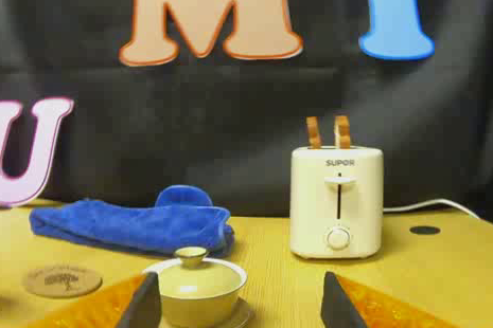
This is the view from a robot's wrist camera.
### The white toaster @ <335, 174> less wide than 20 cm? Return JSON.
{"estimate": true}

### What distance is the round coaster @ <57, 281> from the camera at? Answer in centimetres. Return JSON.
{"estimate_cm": 31.6}

### What's the depth to the white toaster @ <335, 174>? Answer in centimetres. Return JSON.
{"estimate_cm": 42.7}

### what is distance between the blue towel @ <185, 221> and the round coaster @ <57, 281>
Answer in centimetres. Return JSON.
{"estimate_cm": 22.2}

### What is the distance between the camera and the blue towel @ <185, 221>? Answer in centimetres. Return JSON.
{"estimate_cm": 49.4}

